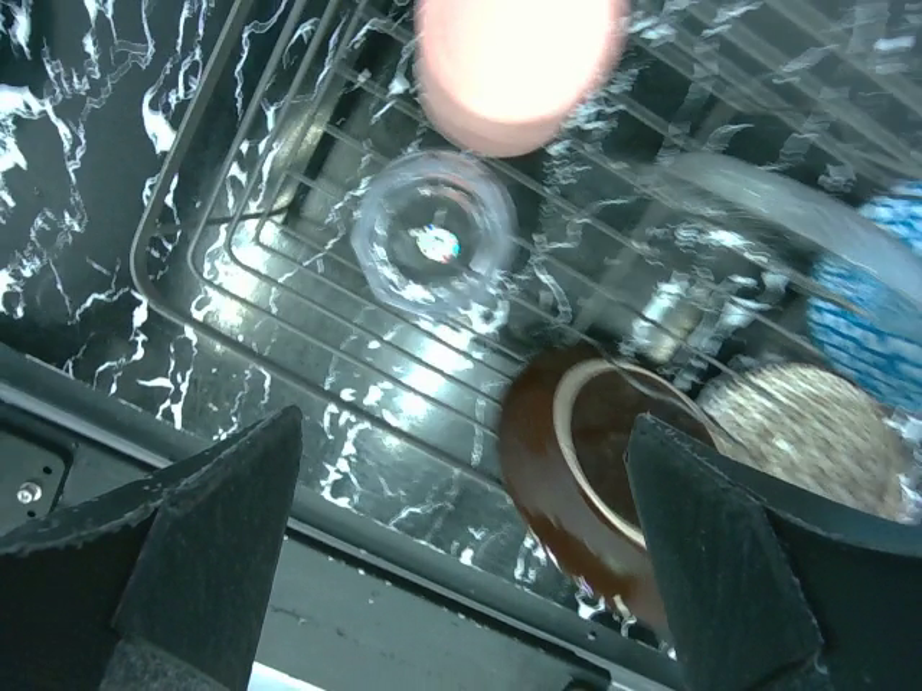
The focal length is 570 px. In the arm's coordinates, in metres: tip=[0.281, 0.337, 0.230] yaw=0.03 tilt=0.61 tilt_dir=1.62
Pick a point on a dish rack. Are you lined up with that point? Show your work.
Dish rack: pixel (162, 274)
Where the gripper would land if it went straight down: (468, 295)
Offset right in the image ≈ -0.193 m
Offset up in the image ≈ 0.015 m
Image right, in the arm's axes = (cos(yaw), sin(yaw)) = (cos(0.03), sin(0.03)) = (1.000, 0.030)
Image up, in the arm's axes = (-sin(yaw), cos(yaw)) = (-0.030, 1.000)
Move = offset right × image right + offset up × image up = -0.193 × (1.000, 0.030) + 0.015 × (-0.030, 1.000) = (-0.193, 0.009) m
New position = tip + move = (0.281, 0.337) + (-0.193, 0.009) = (0.088, 0.346) m
Distance to move = √((-0.193)² + 0.009²) = 0.193 m
Lined up (within 0.02 m)? 0.193 ≥ 0.02, so no
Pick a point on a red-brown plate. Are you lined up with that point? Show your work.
Red-brown plate: pixel (576, 475)
Where the gripper would land if it went straight down: (468, 295)
Offset right in the image ≈ 0.050 m
Offset up in the image ≈ -0.066 m
Image right, in the arm's axes = (cos(yaw), sin(yaw)) = (cos(0.03), sin(0.03)) = (1.000, 0.030)
Image up, in the arm's axes = (-sin(yaw), cos(yaw)) = (-0.030, 1.000)
Move = offset right × image right + offset up × image up = 0.050 × (1.000, 0.030) + (-0.066) × (-0.030, 1.000) = (0.052, -0.065) m
New position = tip + move = (0.281, 0.337) + (0.052, -0.065) = (0.333, 0.272) m
Distance to move = √(0.052² + (-0.065)²) = 0.083 m
Lined up (within 0.02 m)? 0.083 ≥ 0.02, so no
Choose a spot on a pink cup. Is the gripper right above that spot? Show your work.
Pink cup: pixel (519, 58)
Where the gripper would land if it went straight down: (468, 295)
Offset right in the image ≈ 0.018 m
Offset up in the image ≈ 0.101 m
Image right, in the arm's axes = (cos(yaw), sin(yaw)) = (cos(0.03), sin(0.03)) = (1.000, 0.030)
Image up, in the arm's axes = (-sin(yaw), cos(yaw)) = (-0.030, 1.000)
Move = offset right × image right + offset up × image up = 0.018 × (1.000, 0.030) + 0.101 × (-0.030, 1.000) = (0.015, 0.102) m
New position = tip + move = (0.281, 0.337) + (0.015, 0.102) = (0.296, 0.439) m
Distance to move = √(0.015² + 0.102²) = 0.103 m
Lined up (within 0.02 m)? 0.103 ≥ 0.02, so no
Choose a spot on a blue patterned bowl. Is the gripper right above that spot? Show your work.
Blue patterned bowl: pixel (865, 303)
Where the gripper would land if it went straight down: (468, 295)
Offset right in the image ≈ 0.218 m
Offset up in the image ≈ 0.002 m
Image right, in the arm's axes = (cos(yaw), sin(yaw)) = (cos(0.03), sin(0.03)) = (1.000, 0.030)
Image up, in the arm's axes = (-sin(yaw), cos(yaw)) = (-0.030, 1.000)
Move = offset right × image right + offset up × image up = 0.218 × (1.000, 0.030) + 0.002 × (-0.030, 1.000) = (0.218, 0.009) m
New position = tip + move = (0.281, 0.337) + (0.218, 0.009) = (0.499, 0.346) m
Distance to move = √(0.218² + 0.009²) = 0.218 m
Lined up (within 0.02 m)? 0.218 ≥ 0.02, so no
